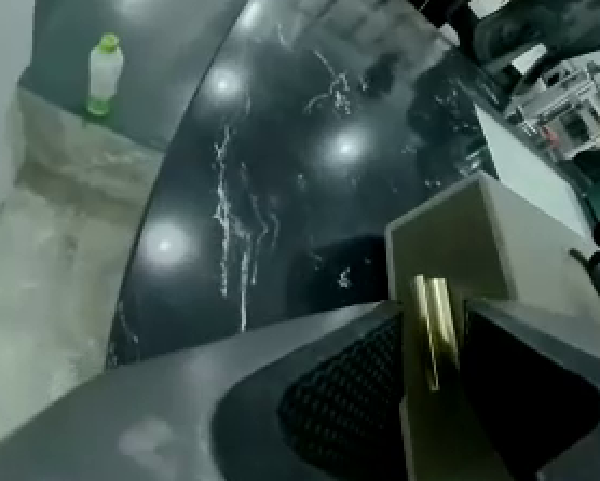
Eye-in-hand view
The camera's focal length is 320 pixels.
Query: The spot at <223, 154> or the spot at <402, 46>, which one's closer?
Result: the spot at <223, 154>
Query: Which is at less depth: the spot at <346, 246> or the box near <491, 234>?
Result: the box near <491, 234>
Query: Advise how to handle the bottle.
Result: Grip it gently around the middle and keep it upright so it isn't squeezed or spilled.
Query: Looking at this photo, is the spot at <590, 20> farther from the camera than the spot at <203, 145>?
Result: yep
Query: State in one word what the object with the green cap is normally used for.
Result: Drinking
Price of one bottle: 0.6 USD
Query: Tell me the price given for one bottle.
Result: One bottle is priced at 0.6 USD.
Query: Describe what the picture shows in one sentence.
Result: A wrist or gripper camera looks past grey and black gripper parts at a glossy dark surface with white veins and light reflections, with a green-capped bottle standing at the upper left.
